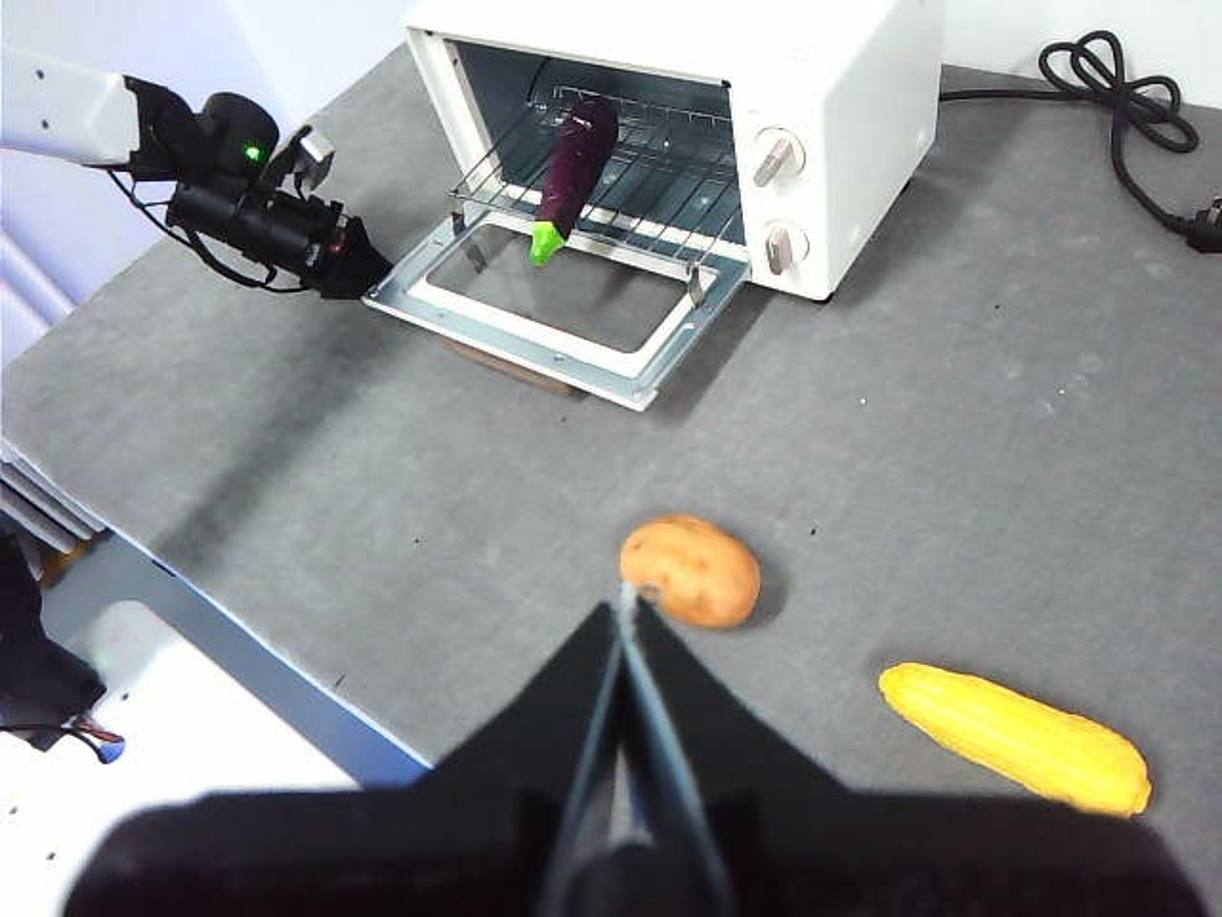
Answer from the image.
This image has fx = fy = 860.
1. If a divider were set up midway between the corn and the potato, which compartment would the potato end up in, from the camera's view: left or right?
Left
2. Counting pixel columns from the left edge, does the corn come before the middle column?
No
